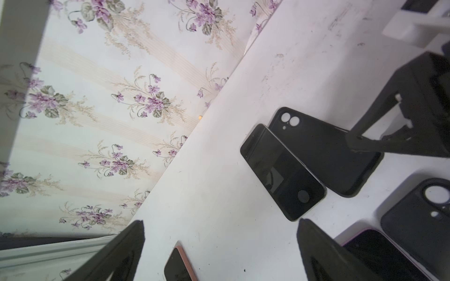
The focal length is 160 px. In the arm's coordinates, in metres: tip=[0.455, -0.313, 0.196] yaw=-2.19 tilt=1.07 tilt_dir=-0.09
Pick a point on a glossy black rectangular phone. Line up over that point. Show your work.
Glossy black rectangular phone: pixel (371, 247)
Where the gripper would land: (311, 216)
Error right in the image: about 0.056 m
Error up in the image: about -0.027 m
Image right, in the arm's axes = (cos(yaw), sin(yaw)) = (cos(-2.19), sin(-2.19)) = (-0.580, -0.814)
Image up, in the arm's axes = (-sin(yaw), cos(yaw)) = (0.814, -0.580)
Move = error right * image right + error up * image up = 0.056 * (-0.580, -0.814) + (-0.027) * (0.814, -0.580) = (-0.054, -0.030) m
New position = tip + move = (0.455, -0.313) + (-0.054, -0.030) = (0.401, -0.343) m
Distance to move = sqrt((-0.054)^2 + (-0.030)^2) = 0.062 m
Lined up before moving (within 0.02 m)? 0.062 >= 0.02, so no
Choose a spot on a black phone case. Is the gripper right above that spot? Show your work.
Black phone case: pixel (343, 167)
Where the gripper would land: (311, 216)
Error right in the image: about 0.052 m
Error up in the image: about 0.057 m
Image right, in the arm's axes = (cos(yaw), sin(yaw)) = (cos(-2.19), sin(-2.19)) = (-0.580, -0.814)
Image up, in the arm's axes = (-sin(yaw), cos(yaw)) = (0.814, -0.580)
Move = error right * image right + error up * image up = 0.052 * (-0.580, -0.814) + 0.057 * (0.814, -0.580) = (0.016, -0.075) m
New position = tip + move = (0.455, -0.313) + (0.016, -0.075) = (0.471, -0.388) m
Distance to move = sqrt(0.016^2 + (-0.075)^2) = 0.077 m
Lined up (within 0.02 m)? 0.077 >= 0.02, so no
